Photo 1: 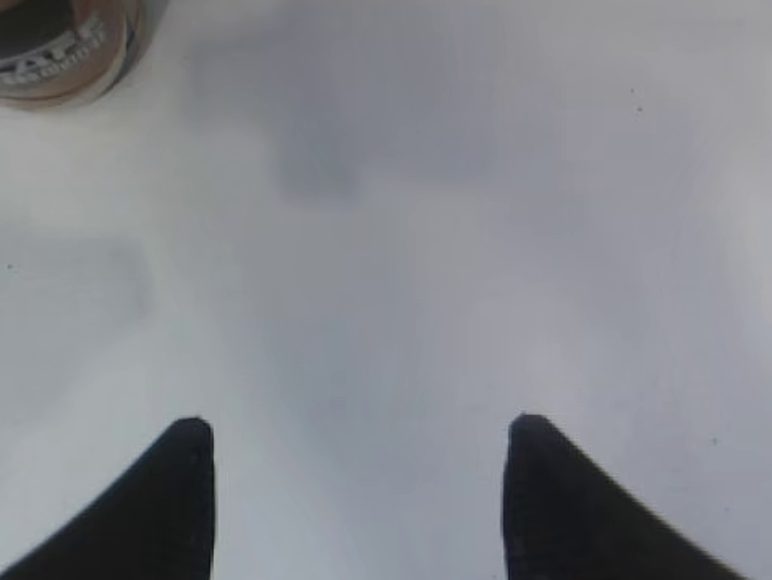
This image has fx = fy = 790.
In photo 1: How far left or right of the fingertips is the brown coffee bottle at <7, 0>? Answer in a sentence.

Lining my fingers up with the brown coffee bottle at <7, 0> takes a sideways move of 6.5 centimetres to the left.

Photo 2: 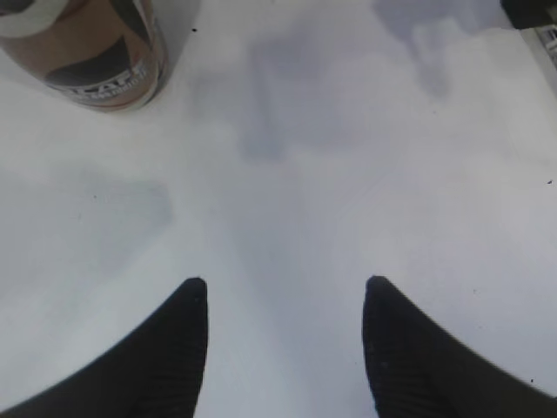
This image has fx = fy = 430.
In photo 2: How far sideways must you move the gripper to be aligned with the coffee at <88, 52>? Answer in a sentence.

The side-to-side move that centers the gripper on the coffee at <88, 52> is 6.6 centimetres to the left.

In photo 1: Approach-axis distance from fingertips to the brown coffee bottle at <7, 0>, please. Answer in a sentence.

Along where the gripper points, the separation between its tips and the brown coffee bottle at <7, 0> is 5.3 centimetres.

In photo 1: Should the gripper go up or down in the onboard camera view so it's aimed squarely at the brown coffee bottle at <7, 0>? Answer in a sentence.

Seen from the hand camera, aiming at the brown coffee bottle at <7, 0> calls for a shift up.

